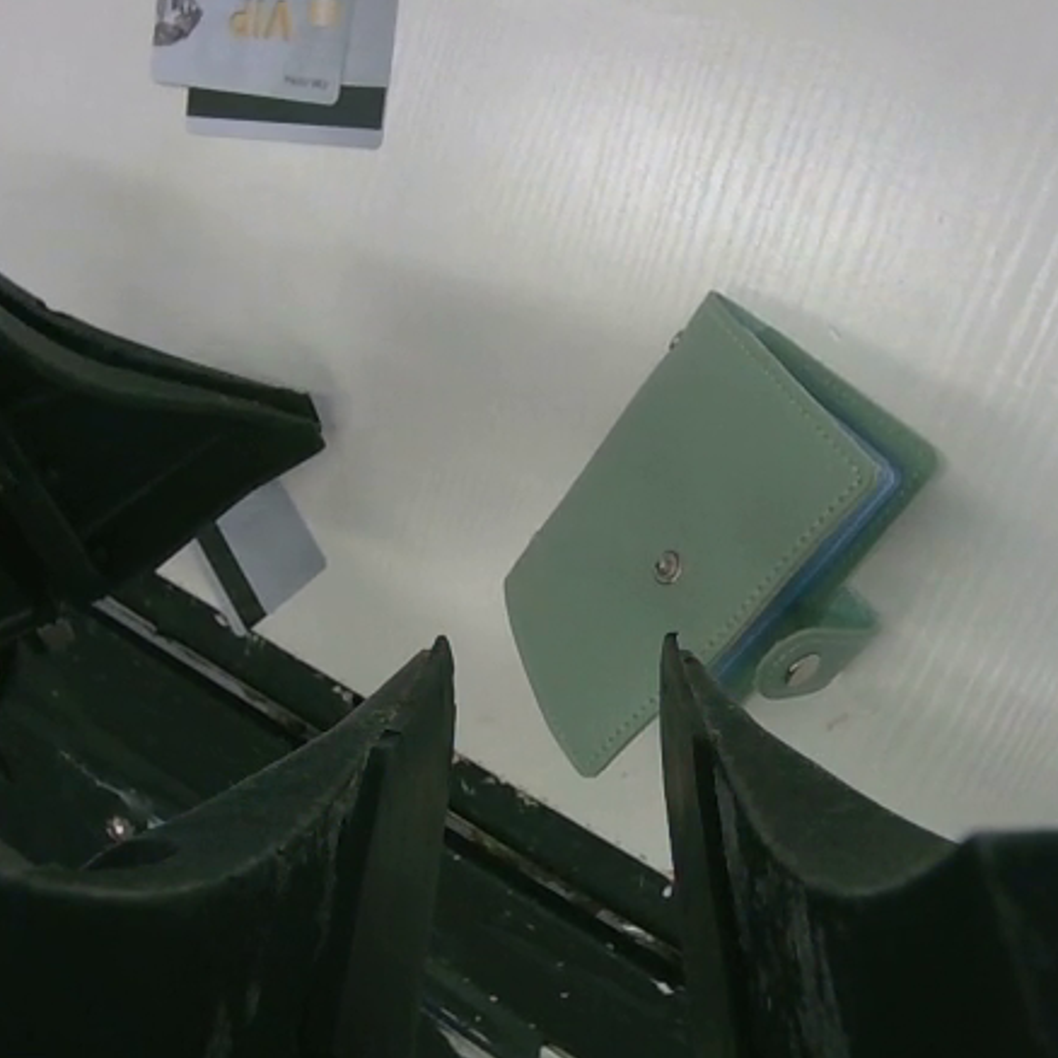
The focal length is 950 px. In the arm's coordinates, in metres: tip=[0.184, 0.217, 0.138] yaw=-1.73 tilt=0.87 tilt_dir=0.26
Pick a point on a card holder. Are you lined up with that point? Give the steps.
Card holder: at (750, 477)
Spot straight below the gripper: (714, 596)
Gap right in the picture: about 0.007 m
Gap up in the picture: about 0.027 m
Picture right, in the arm's axes = (cos(yaw), sin(yaw)) = (cos(-1.73), sin(-1.73)) = (-0.159, -0.987)
Picture up, in the arm's axes = (-sin(yaw), cos(yaw)) = (0.987, -0.159)
Move = gap right * picture right + gap up * picture up = 0.007 * (-0.159, -0.987) + 0.027 * (0.987, -0.159) = (0.026, -0.011) m
Goal = tip + move = (0.184, 0.217) + (0.026, -0.011) = (0.210, 0.206) m
Distance to move = sqrt(0.026^2 + (-0.011)^2) = 0.028 m
Lined up (within 0.02 m)? 0.028 >= 0.02, so no
